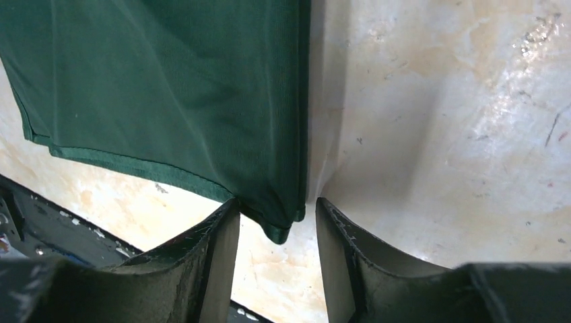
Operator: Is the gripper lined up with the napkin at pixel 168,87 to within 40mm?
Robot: No
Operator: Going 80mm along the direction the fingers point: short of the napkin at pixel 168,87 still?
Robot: No
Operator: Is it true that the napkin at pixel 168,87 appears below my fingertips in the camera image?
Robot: No
